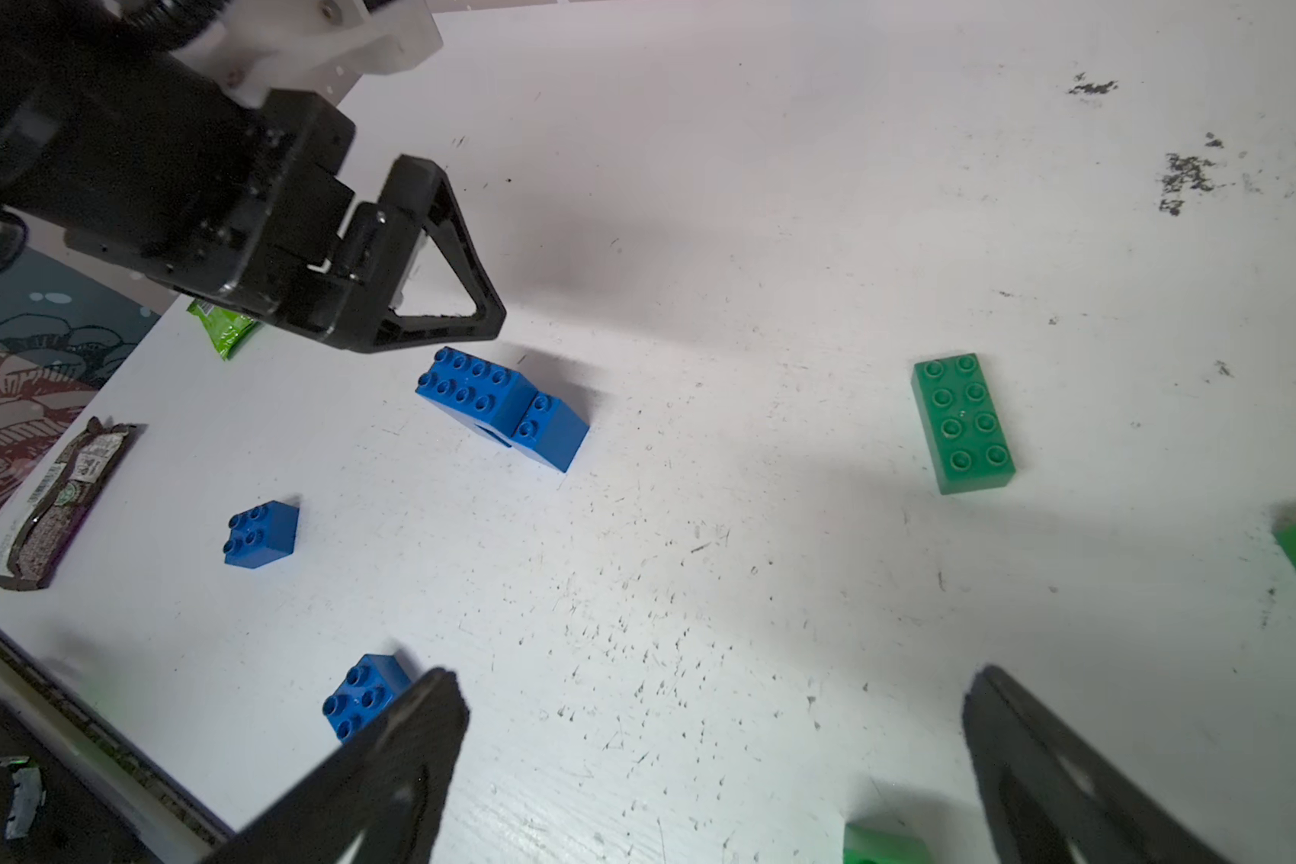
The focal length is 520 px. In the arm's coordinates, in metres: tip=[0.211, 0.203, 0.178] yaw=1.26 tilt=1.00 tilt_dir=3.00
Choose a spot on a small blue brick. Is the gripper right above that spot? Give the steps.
Small blue brick: at (262, 528)
Where the gripper would land: (810, 705)
Gap right in the image ~ -0.344 m
Gap up in the image ~ 0.092 m
Image right, in the arm's axes = (cos(yaw), sin(yaw)) = (cos(1.26), sin(1.26)) = (0.306, 0.952)
Image up, in the arm's axes = (-sin(yaw), cos(yaw)) = (-0.952, 0.306)
Move = gap right * image right + gap up * image up = -0.344 * (0.306, 0.952) + 0.092 * (-0.952, 0.306) = (-0.193, -0.299) m
New position = tip + move = (0.211, 0.203) + (-0.193, -0.299) = (0.018, -0.096) m
Length of the move = sqrt((-0.193)**2 + (-0.299)**2) = 0.356 m
Lined up (within 0.02 m)? 0.356 >= 0.02, so no
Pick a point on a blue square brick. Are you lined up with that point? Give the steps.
Blue square brick: at (552, 430)
Where the gripper would land: (810, 705)
Gap right in the image ~ -0.134 m
Gap up in the image ~ 0.130 m
Image right, in the arm's axes = (cos(yaw), sin(yaw)) = (cos(1.26), sin(1.26)) = (0.306, 0.952)
Image up, in the arm's axes = (-sin(yaw), cos(yaw)) = (-0.952, 0.306)
Move = gap right * image right + gap up * image up = -0.134 * (0.306, 0.952) + 0.130 * (-0.952, 0.306) = (-0.165, -0.088) m
New position = tip + move = (0.211, 0.203) + (-0.165, -0.088) = (0.046, 0.115) m
Length of the move = sqrt((-0.165)**2 + (-0.088)**2) = 0.187 m
Lined up (within 0.02 m)? 0.187 >= 0.02, so no
